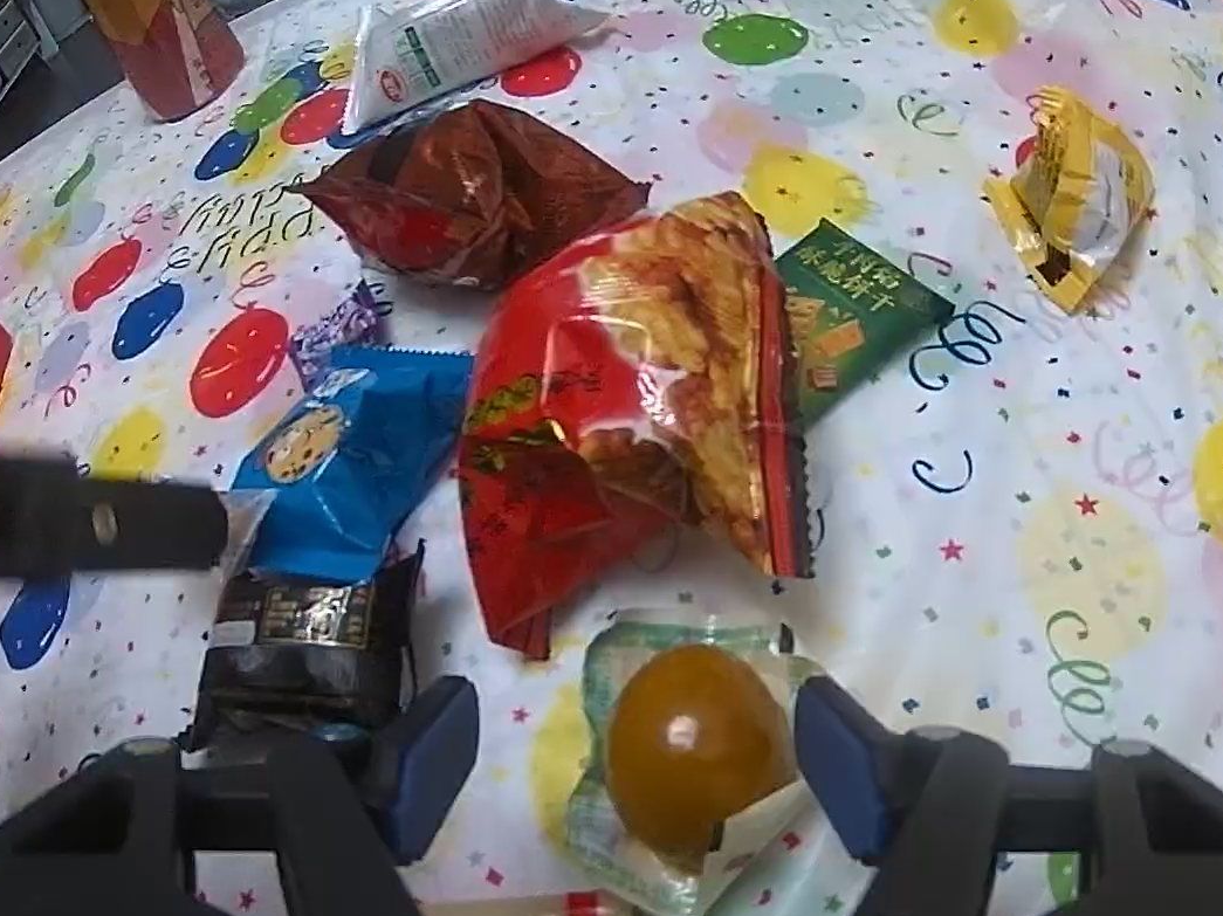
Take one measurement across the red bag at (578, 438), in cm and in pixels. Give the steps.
Actual size ≈ 7.8 cm
Edges: (459, 471), (794, 381)
Size in the image = √((794 − 459)² + (471 − 381)²) = 347 px
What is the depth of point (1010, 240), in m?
0.254
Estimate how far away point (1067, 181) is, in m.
0.220
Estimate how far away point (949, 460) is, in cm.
21.7
